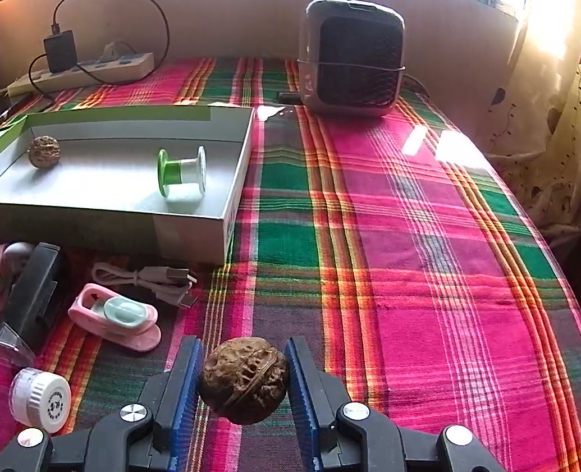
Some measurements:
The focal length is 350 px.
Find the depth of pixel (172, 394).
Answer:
8.0 centimetres
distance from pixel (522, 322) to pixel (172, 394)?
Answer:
21.6 centimetres
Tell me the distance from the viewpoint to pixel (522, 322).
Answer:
18.7 centimetres
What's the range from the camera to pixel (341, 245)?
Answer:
21.9 centimetres
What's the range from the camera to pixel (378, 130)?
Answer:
36.3 centimetres
